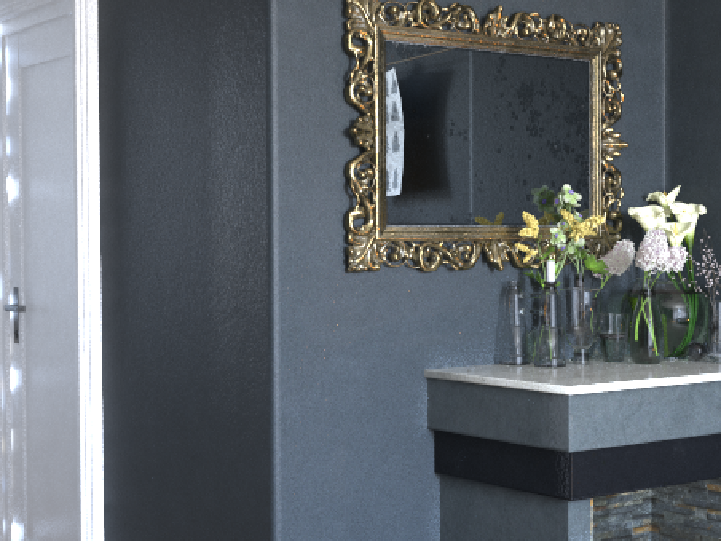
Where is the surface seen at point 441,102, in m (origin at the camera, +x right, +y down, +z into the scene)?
(0.23, -0.48, 4.07)

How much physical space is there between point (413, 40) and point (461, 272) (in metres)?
0.69

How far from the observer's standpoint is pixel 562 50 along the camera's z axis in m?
4.32

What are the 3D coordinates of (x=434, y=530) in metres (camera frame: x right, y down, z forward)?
(0.22, 0.76, 4.11)

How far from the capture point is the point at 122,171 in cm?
455

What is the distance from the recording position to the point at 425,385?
4.08 metres

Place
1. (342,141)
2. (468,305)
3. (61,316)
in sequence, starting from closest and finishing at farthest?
(342,141)
(468,305)
(61,316)

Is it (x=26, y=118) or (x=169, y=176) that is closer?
(x=169, y=176)

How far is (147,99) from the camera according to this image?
4.39m

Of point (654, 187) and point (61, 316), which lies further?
point (61, 316)

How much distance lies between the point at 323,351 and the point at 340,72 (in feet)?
2.52

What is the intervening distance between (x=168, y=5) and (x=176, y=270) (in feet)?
2.59

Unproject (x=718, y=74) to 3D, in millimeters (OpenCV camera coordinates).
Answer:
(1134, -621, 4428)

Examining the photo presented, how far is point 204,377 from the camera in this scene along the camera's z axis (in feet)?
13.5

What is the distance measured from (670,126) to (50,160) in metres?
2.19

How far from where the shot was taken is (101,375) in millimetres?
4708

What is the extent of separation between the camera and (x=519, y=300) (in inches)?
165

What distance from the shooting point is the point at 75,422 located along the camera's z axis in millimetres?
4970

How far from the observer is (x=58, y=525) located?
16.8 feet

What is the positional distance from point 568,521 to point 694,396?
1.71 feet

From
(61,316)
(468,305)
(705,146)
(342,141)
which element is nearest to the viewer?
(342,141)

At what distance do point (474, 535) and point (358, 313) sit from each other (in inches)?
28.0

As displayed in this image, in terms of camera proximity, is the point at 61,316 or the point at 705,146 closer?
the point at 705,146
